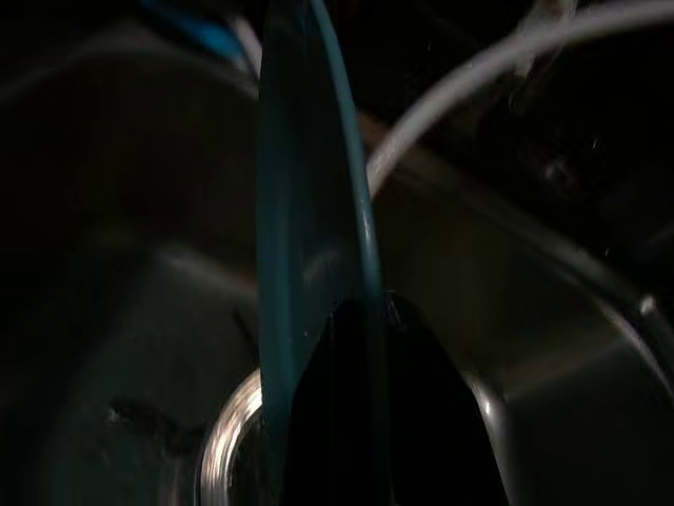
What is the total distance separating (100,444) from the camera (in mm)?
257

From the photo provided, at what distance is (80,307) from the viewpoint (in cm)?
28.7

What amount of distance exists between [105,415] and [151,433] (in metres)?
0.030

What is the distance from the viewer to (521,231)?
0.999ft

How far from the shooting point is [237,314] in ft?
1.117

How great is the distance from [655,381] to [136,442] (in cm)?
37.8

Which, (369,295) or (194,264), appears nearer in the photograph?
(369,295)

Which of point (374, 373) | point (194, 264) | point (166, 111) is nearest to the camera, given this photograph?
point (374, 373)

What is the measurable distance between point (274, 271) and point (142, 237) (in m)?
0.155

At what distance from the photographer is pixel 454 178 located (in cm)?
29.2

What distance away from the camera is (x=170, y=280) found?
1.073 ft

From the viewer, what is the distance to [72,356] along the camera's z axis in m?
0.273

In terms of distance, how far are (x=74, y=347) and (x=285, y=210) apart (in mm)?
189

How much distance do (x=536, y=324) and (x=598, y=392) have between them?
7.7 cm

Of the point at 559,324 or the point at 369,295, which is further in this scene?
the point at 559,324

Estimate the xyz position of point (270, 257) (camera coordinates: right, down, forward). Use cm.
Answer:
(-3.2, 0.5, 20.7)

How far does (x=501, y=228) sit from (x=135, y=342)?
0.889ft

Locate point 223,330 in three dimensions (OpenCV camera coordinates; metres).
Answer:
(-0.086, 0.065, 0.329)

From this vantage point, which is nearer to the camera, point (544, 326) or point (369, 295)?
point (369, 295)

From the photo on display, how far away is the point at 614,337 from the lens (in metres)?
0.332

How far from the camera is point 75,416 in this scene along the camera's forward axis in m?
0.258

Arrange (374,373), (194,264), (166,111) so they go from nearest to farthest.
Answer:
1. (374,373)
2. (166,111)
3. (194,264)

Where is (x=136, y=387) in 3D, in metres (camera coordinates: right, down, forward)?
(-0.132, 0.094, 0.281)
